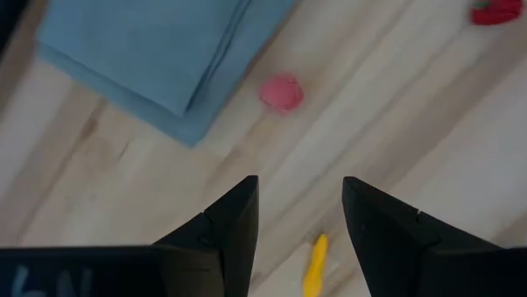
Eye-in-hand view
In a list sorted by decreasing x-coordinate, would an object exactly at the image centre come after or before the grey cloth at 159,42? before
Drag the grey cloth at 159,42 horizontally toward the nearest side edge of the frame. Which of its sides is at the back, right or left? right
